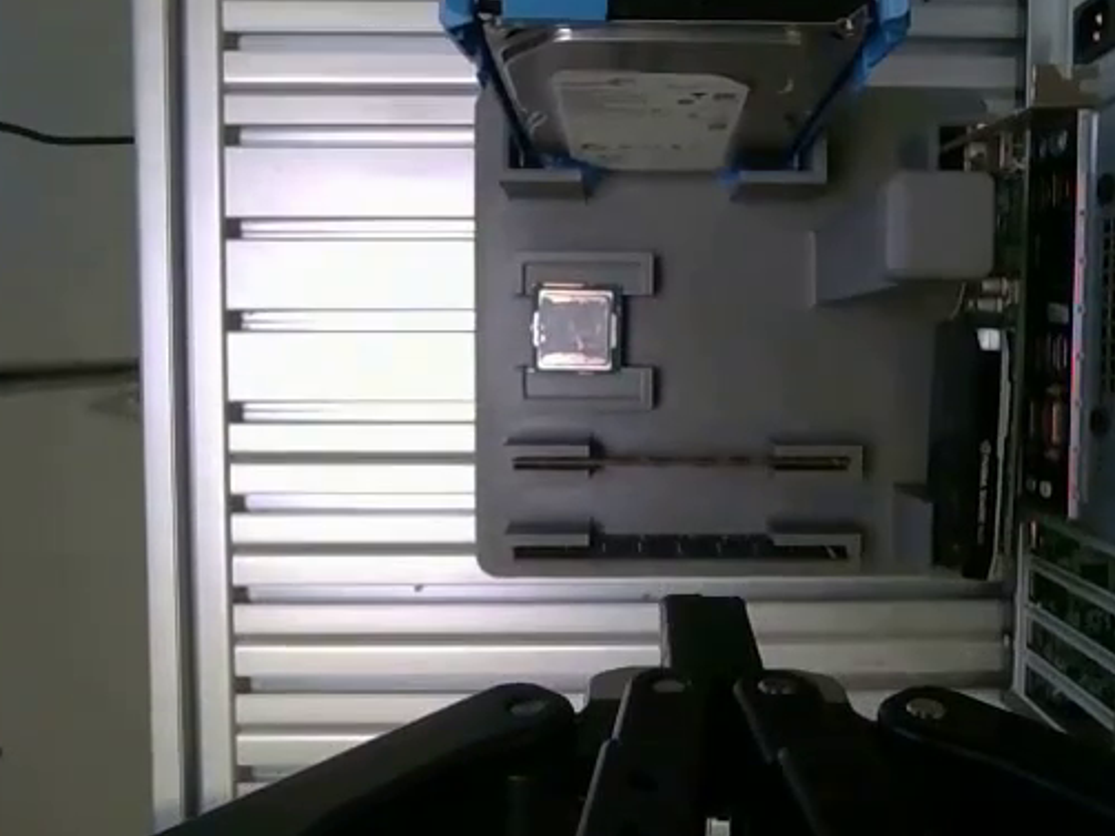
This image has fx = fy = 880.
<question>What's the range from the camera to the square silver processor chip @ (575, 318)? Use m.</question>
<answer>Approximately 0.356 m</answer>
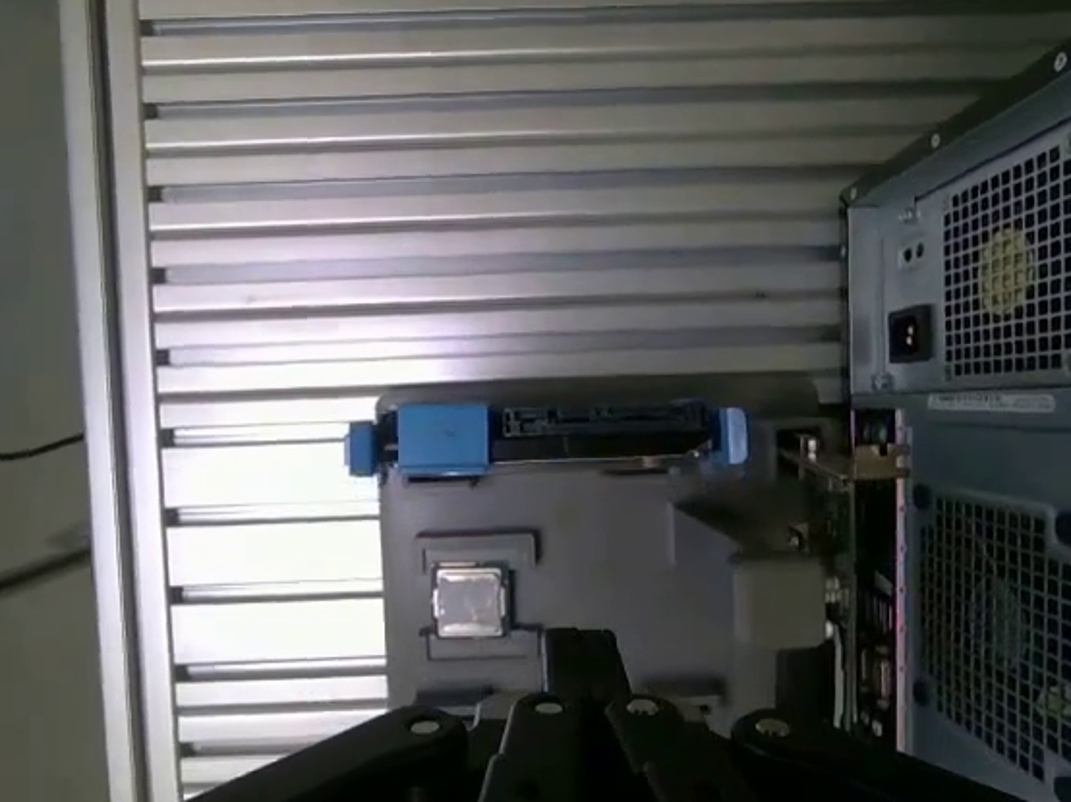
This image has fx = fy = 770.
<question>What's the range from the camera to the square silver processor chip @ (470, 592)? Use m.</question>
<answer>Approximately 0.362 m</answer>
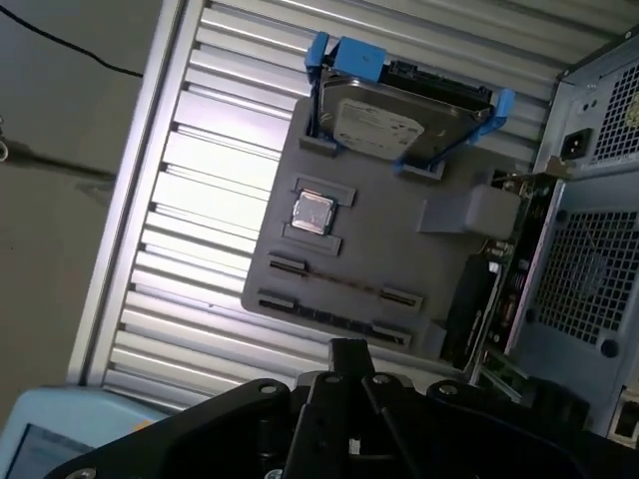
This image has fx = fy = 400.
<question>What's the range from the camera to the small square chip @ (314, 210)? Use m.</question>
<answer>Approximately 0.357 m</answer>
